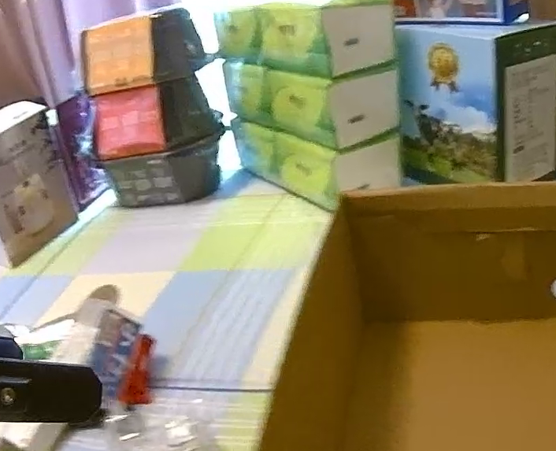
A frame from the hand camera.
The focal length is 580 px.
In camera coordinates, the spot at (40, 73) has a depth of 176 centimetres.
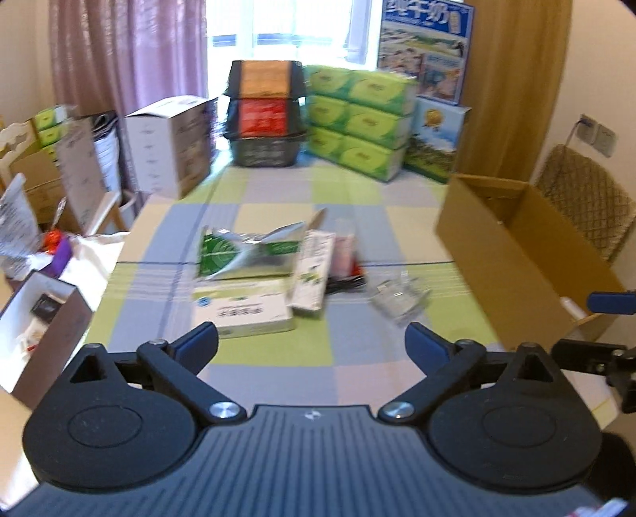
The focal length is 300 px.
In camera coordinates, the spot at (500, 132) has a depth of 79 centimetres.
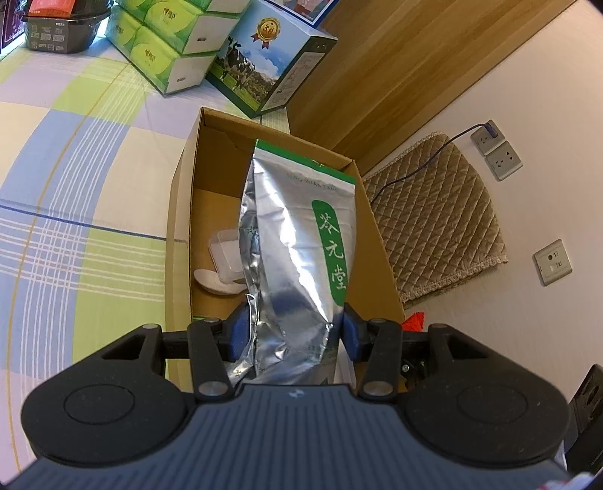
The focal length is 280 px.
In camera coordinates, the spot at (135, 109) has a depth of 35 centimetres.
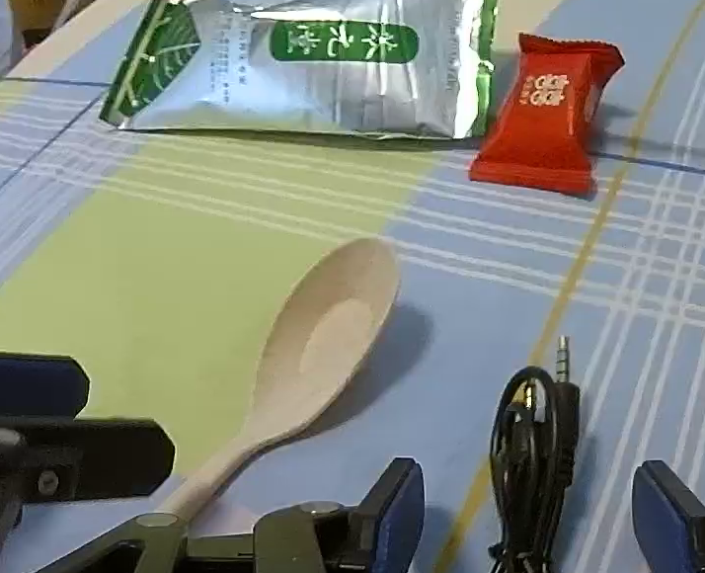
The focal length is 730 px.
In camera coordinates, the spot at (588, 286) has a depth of 22 centimetres.
